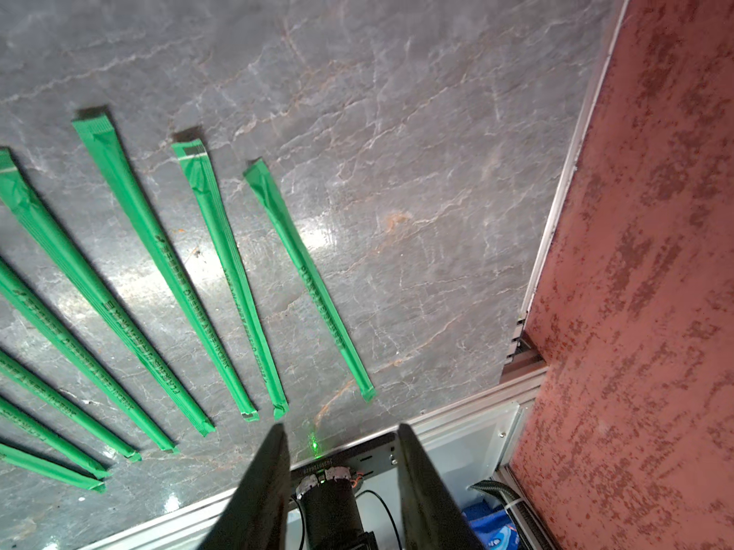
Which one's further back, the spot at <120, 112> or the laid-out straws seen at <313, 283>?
the laid-out straws seen at <313, 283>
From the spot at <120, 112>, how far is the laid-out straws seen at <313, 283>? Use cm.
13.9 centimetres
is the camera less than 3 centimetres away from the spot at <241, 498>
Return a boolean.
false
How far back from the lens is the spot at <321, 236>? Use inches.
8.1 inches
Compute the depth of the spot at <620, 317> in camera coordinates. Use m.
0.322 metres
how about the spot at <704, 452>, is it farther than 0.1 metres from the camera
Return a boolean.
true
